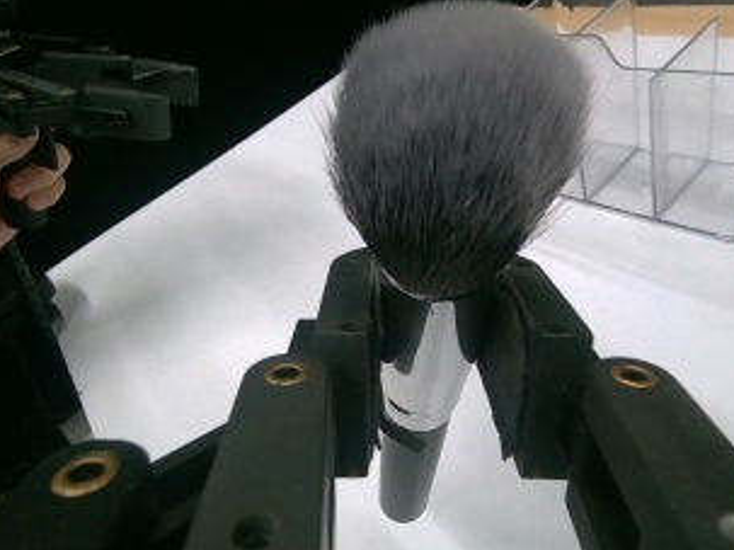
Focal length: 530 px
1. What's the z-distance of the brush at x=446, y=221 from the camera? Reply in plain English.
That's 6.4 cm.
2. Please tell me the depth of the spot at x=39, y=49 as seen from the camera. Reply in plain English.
About 31.4 cm.
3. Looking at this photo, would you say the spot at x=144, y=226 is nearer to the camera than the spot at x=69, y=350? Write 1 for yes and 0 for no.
0
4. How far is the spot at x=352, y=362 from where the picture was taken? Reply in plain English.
Close to 7.6 cm.
